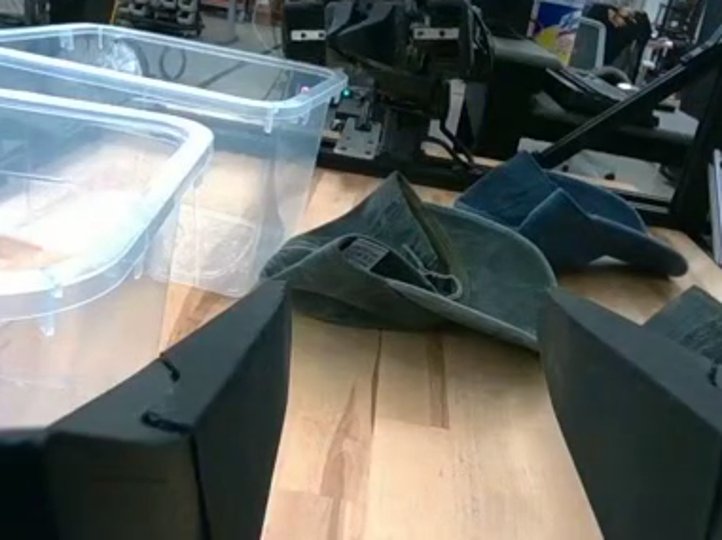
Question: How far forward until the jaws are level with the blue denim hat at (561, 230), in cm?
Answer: about 35.3 centimetres

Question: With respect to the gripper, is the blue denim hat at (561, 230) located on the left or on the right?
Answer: right

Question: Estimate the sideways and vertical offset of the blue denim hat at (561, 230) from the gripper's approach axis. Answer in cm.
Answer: right by 14.2 centimetres and down by 12.9 centimetres

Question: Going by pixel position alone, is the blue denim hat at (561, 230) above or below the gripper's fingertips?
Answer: above

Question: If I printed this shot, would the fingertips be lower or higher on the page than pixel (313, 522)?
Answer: higher

